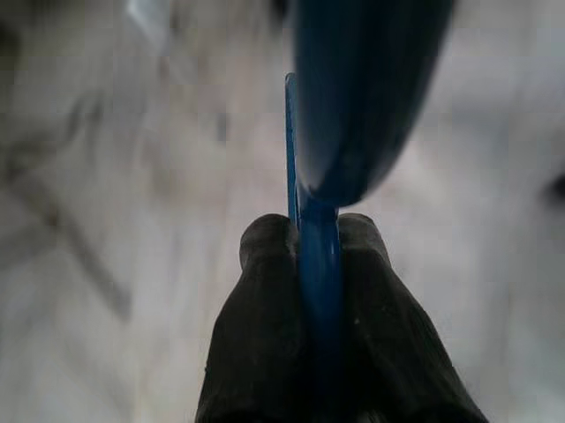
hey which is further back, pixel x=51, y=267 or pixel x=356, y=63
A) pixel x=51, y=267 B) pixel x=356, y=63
A)

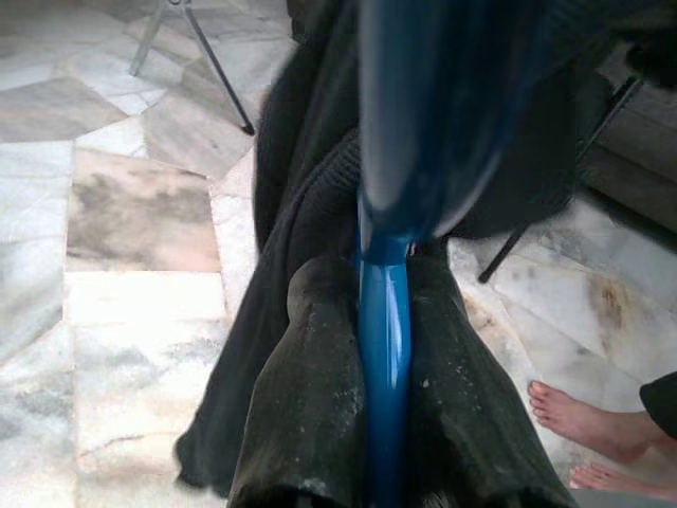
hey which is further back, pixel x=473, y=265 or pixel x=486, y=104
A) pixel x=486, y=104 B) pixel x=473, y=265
B)

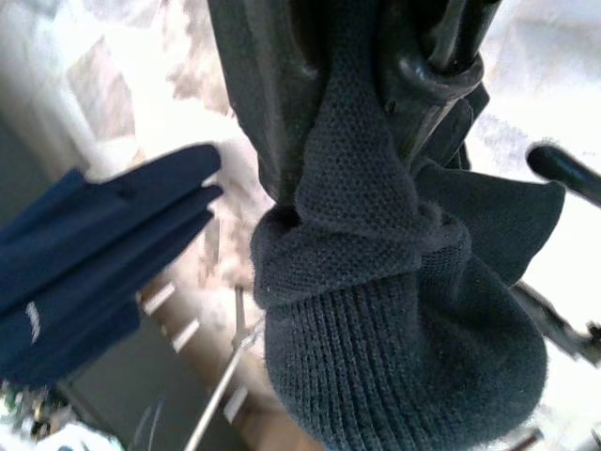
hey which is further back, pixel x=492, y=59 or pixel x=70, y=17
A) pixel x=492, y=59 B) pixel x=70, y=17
B)

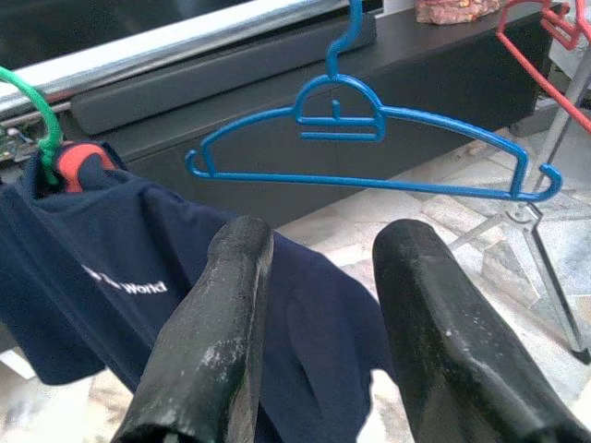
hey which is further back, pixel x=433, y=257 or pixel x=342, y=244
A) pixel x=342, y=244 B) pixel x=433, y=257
A)

